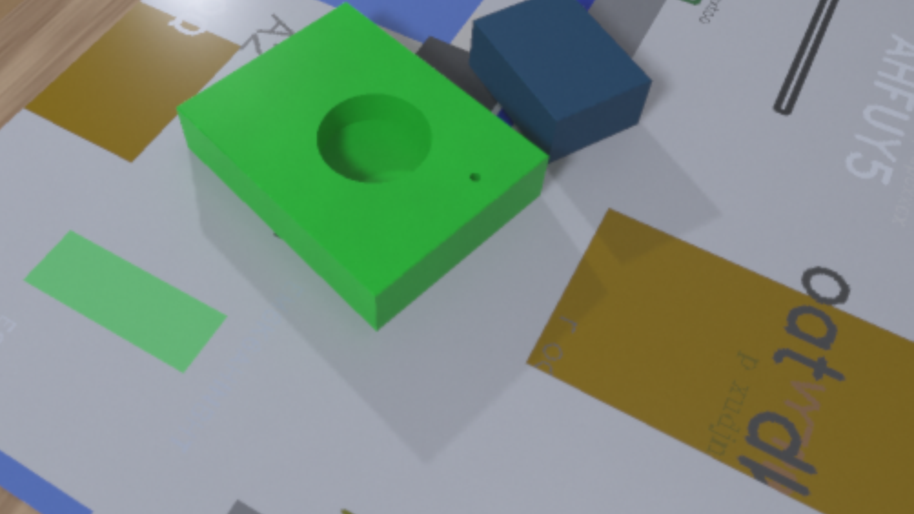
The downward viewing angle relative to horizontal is 58 deg.
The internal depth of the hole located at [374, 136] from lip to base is 1.6 centimetres.
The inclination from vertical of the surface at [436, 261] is 1 deg.
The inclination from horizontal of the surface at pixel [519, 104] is 90 deg.
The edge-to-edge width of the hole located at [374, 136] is 4.6 centimetres.
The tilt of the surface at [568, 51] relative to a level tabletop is 0 deg.
